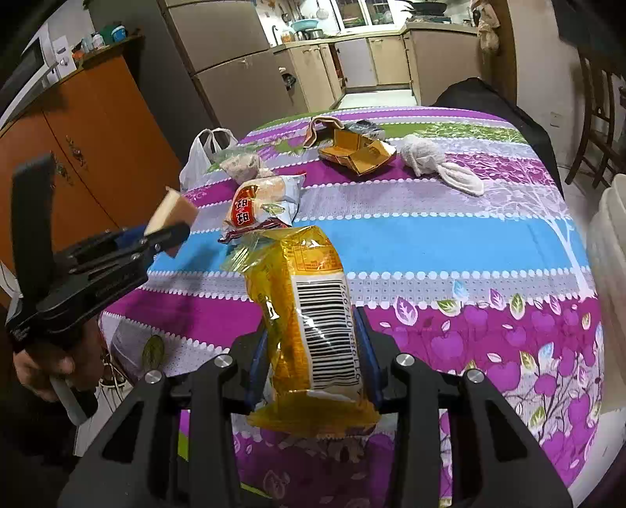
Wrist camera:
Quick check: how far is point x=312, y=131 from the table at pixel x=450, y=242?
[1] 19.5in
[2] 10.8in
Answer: [2]
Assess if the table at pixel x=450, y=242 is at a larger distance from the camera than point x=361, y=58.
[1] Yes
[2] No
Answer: [2]
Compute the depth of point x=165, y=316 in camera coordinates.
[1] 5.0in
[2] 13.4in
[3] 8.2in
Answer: [3]
